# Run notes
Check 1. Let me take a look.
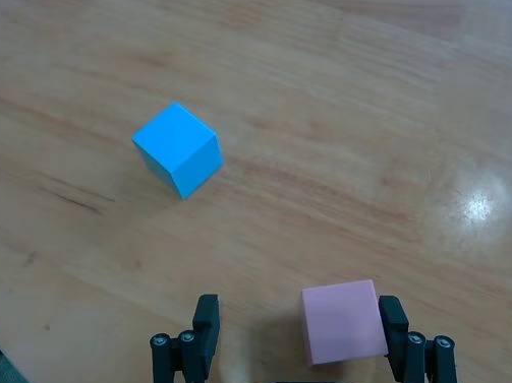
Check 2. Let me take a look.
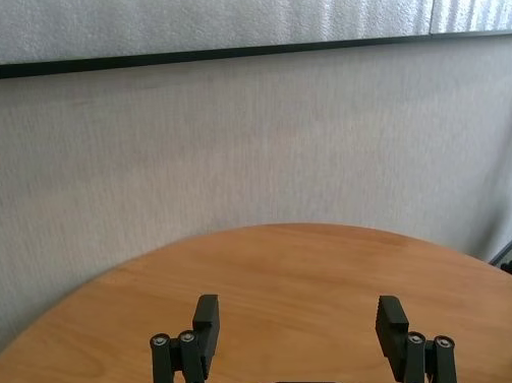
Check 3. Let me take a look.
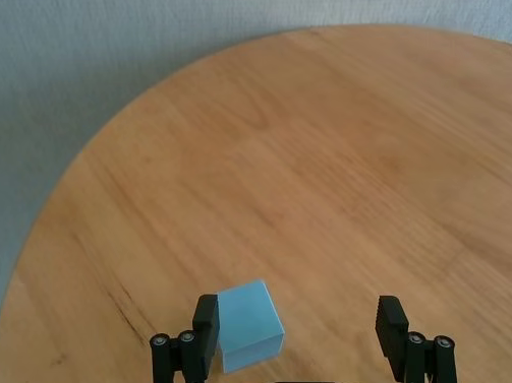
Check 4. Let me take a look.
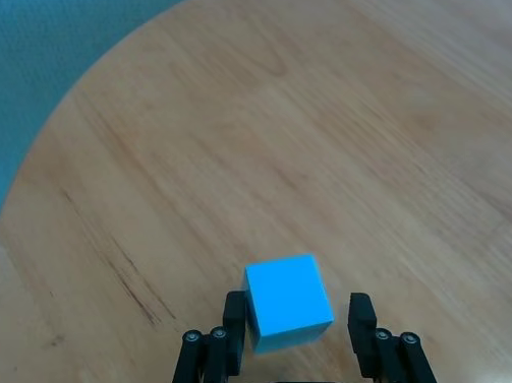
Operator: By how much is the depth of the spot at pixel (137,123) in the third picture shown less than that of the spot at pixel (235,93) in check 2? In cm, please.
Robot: 23.6
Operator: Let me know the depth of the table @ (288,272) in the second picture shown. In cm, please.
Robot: 48.5
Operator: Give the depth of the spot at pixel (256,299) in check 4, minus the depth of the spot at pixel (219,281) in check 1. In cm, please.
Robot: -4.1
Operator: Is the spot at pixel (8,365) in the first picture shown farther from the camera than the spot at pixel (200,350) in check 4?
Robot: Yes
